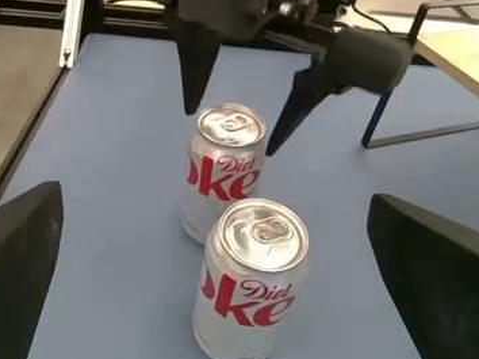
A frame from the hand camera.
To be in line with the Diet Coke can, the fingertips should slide 0.02 m to the right.
